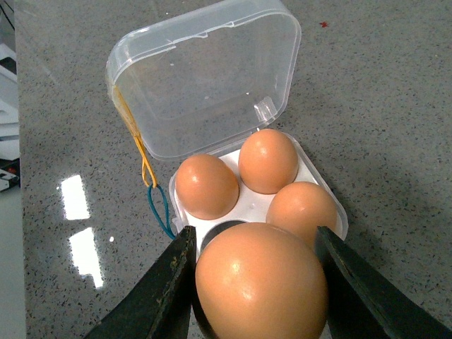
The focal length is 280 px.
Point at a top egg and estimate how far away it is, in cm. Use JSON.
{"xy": [269, 157], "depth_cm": 17.8}
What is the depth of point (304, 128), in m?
0.26
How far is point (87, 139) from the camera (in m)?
0.29
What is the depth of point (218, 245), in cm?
8.2
